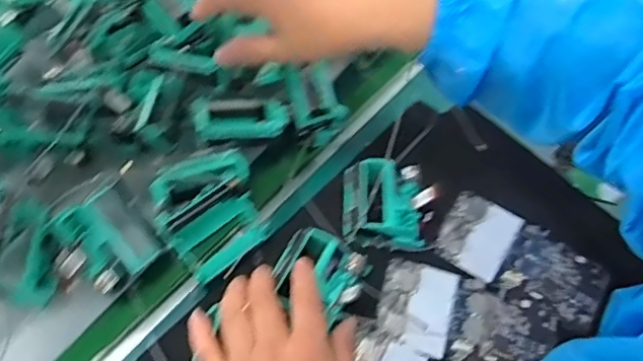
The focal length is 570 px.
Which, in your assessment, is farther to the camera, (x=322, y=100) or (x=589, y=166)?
(x=322, y=100)

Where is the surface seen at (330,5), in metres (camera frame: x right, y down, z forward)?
(0.006, -0.113, 0.371)

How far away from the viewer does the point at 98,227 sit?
407 millimetres

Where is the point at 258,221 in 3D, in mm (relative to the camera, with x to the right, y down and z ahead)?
(-51, 33, 463)

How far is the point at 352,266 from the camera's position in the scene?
42.5 cm

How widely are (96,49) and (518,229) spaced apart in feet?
1.325

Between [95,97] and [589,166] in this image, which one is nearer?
[589,166]

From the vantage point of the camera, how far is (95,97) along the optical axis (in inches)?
18.72

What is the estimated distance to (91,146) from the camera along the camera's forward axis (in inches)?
19.04

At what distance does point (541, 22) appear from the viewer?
36.4cm

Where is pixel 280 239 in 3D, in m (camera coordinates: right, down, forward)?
(-0.033, 0.048, 0.463)

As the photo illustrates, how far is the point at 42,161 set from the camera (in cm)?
47.2

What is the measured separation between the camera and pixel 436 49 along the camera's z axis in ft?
1.229

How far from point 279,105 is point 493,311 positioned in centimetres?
23.6

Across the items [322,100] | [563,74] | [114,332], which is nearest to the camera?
[563,74]

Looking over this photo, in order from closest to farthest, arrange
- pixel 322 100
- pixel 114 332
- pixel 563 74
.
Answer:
pixel 563 74, pixel 114 332, pixel 322 100

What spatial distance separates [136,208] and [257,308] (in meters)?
0.124

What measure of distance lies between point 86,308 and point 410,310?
0.242 m

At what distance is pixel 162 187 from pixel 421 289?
212mm

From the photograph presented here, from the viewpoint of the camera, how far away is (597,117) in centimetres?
38.2

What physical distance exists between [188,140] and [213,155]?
60mm

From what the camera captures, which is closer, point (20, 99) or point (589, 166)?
point (589, 166)

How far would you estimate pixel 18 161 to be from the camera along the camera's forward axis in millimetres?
473
